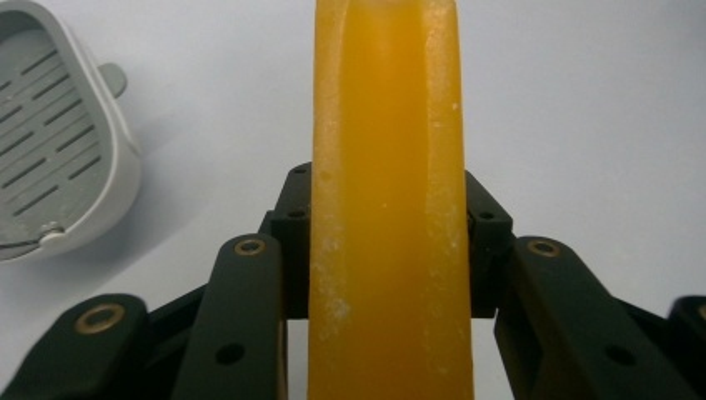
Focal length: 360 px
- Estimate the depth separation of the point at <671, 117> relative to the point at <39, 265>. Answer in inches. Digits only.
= 2.8
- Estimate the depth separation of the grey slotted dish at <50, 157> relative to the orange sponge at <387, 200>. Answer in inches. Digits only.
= 3.8
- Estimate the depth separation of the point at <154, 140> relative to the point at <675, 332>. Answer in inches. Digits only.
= 6.1
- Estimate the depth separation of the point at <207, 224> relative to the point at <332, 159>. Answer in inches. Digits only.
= 5.0
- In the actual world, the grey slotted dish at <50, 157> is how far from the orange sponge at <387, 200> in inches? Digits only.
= 7.1
